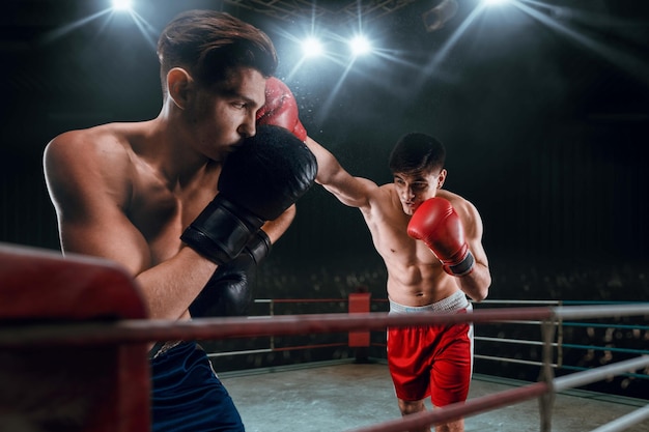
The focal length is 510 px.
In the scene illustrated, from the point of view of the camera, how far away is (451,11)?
468cm

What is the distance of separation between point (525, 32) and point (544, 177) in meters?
1.38

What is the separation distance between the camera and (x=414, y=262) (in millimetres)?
2455

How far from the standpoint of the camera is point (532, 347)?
4.57 m

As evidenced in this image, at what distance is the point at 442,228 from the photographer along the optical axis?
6.94 feet

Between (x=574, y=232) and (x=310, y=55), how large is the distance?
318cm

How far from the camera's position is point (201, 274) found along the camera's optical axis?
1039mm

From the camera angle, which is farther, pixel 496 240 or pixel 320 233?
pixel 320 233

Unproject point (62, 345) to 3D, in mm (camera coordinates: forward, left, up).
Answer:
(316, 161, -80)

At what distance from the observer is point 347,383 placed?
4.47m

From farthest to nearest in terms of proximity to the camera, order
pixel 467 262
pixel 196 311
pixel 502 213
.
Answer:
pixel 502 213
pixel 467 262
pixel 196 311

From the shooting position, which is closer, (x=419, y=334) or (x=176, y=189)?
(x=176, y=189)

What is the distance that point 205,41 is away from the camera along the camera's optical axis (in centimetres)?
125

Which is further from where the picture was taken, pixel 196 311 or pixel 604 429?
pixel 196 311

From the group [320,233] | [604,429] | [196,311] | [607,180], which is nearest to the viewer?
[604,429]

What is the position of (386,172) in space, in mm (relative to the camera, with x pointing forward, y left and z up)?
(5863, -703, 496)

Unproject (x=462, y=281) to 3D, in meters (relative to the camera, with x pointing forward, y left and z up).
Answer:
(2.21, -0.60, -0.28)

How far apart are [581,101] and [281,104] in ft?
12.1

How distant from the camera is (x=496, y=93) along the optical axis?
4.99 m

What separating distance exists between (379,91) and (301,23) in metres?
1.28

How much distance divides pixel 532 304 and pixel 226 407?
406 cm

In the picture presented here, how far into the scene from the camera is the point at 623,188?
4.07 metres

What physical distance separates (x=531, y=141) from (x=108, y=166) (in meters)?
4.32
